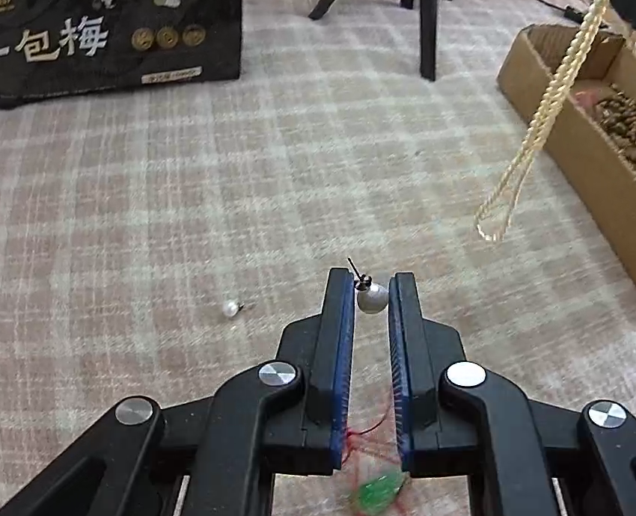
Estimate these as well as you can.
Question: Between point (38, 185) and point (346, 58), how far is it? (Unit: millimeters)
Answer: about 274 mm

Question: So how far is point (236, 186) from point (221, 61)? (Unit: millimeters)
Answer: about 111 mm

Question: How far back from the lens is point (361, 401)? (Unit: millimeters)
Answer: about 226 mm

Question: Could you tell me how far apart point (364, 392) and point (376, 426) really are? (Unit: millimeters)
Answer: about 19 mm

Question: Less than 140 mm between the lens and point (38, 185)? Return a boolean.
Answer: false

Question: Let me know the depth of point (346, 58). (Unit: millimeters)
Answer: about 375 mm

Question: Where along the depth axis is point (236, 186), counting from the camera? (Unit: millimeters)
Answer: about 289 mm

